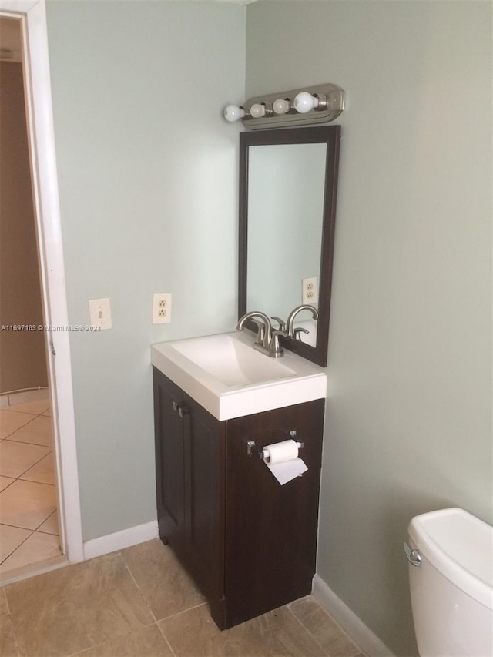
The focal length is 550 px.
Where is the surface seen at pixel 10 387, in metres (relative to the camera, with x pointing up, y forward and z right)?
(-0.40, 3.72, -1.60)

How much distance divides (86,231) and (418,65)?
1.25m

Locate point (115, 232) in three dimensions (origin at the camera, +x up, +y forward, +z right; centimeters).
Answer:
(37, 209, -50)

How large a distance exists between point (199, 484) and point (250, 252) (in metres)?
0.95

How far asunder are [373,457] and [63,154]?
1.48 meters

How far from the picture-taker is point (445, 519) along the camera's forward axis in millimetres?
1370

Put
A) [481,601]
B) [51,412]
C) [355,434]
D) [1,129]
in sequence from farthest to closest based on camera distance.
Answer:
[1,129]
[51,412]
[355,434]
[481,601]

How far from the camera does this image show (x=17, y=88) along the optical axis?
3.28 meters

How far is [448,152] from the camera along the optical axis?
1366 mm

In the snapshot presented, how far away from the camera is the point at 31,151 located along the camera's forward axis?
1914mm

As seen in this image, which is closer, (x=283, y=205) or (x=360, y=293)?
(x=360, y=293)

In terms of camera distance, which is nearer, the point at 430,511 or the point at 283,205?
the point at 430,511

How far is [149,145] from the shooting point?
2078mm

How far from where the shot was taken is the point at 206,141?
2180mm

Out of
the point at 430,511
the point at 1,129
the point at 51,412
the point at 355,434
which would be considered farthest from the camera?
the point at 1,129

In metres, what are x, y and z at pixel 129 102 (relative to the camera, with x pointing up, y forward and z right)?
(0.83, 2.01, -0.43)

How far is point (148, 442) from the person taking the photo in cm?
239

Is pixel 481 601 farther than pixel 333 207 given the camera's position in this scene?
No

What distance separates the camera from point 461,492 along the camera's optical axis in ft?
4.71

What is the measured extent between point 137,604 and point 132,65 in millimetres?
2018

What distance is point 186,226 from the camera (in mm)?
2219

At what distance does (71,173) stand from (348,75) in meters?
1.01

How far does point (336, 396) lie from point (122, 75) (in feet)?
4.52
